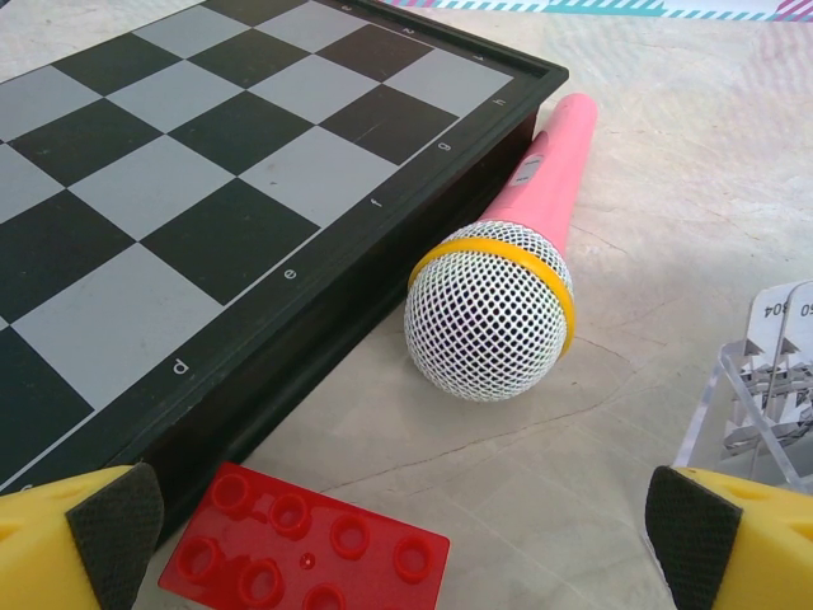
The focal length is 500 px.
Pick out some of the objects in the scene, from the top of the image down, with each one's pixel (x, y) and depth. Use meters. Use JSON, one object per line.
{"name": "black chessboard", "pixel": [206, 207], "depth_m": 0.161}
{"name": "pink microphone", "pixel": [489, 310], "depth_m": 0.132}
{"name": "white labeled card", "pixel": [799, 325], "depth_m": 0.103}
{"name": "red toy brick", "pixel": [254, 540], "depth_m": 0.121}

